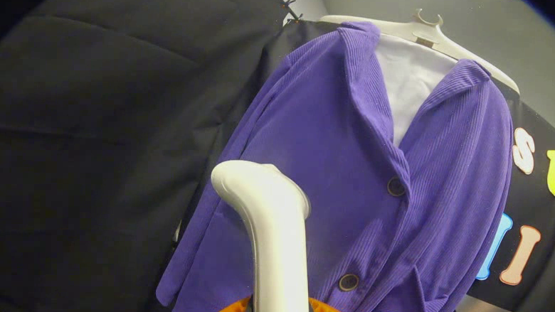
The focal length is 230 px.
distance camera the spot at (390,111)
The distance between the camera and the spot at (390,111) comes out to 24.1 cm.
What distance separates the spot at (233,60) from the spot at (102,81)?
Measured in 3D, the distance from the spot at (233,60) to the spot at (102,81) is 53.6 cm.
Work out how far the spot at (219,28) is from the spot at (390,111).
A string stretched from the spot at (219,28) to the spot at (390,111) would measure 85.5 cm.
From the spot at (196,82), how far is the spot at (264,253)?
The spot at (264,253) lies at a distance from the spot at (196,82) of about 81.9 cm.
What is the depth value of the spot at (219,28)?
In this image, the depth of the spot at (219,28) is roughly 79.5 cm.
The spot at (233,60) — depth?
The distance between the camera and the spot at (233,60) comes out to 89.3 cm.
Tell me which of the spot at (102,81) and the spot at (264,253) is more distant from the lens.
Between the spot at (102,81) and the spot at (264,253), the one lying at greater depth is the spot at (102,81).
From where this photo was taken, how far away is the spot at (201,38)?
The spot at (201,38) appears at a camera distance of 73.7 cm.
